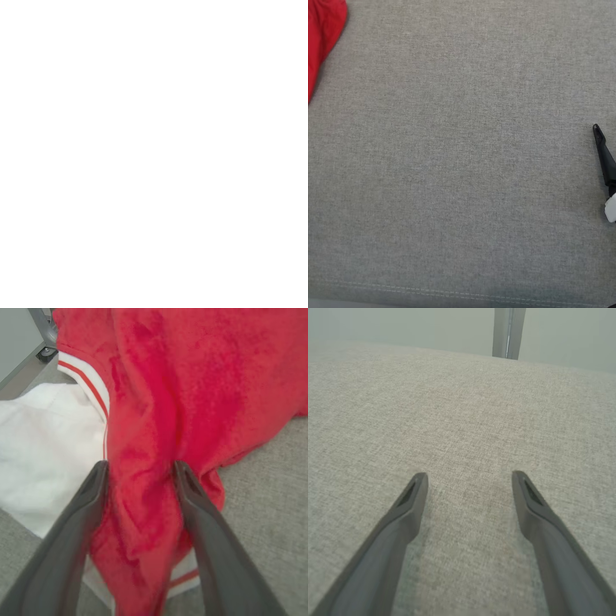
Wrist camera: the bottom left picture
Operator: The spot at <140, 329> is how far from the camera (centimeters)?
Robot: 10.6 cm, roughly.
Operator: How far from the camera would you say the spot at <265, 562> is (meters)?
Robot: 0.092 m, roughly.
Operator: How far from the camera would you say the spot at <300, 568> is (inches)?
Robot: It's roughly 3.6 in from the lens.
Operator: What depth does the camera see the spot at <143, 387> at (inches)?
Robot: Looks like 4.0 in.
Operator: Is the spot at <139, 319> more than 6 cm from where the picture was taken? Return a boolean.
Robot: true
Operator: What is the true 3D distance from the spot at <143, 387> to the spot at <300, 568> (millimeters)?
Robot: ~104 mm
